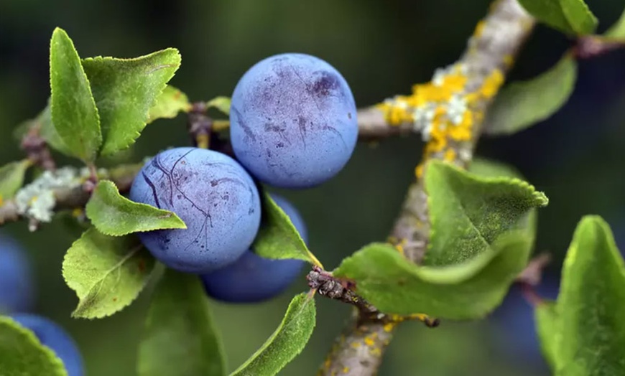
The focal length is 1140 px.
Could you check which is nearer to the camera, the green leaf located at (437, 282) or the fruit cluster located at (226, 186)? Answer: Should be the green leaf.
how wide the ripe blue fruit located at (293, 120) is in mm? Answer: About 13 millimetres.
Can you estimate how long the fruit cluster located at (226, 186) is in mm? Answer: Roughly 25 millimetres at its longest.
